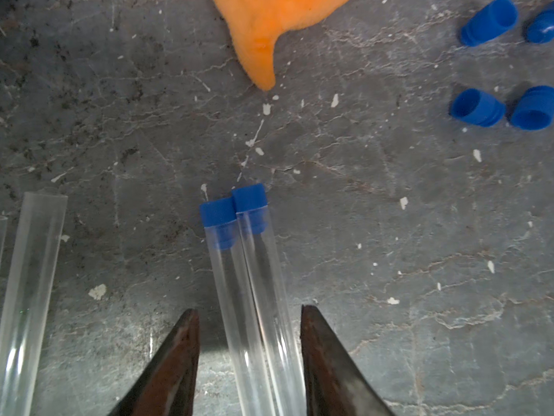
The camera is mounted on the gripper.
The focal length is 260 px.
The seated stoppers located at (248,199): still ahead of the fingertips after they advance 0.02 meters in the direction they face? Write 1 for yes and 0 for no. 1
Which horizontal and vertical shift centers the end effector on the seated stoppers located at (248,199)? left by 0.001 meters, then up by 0.029 meters
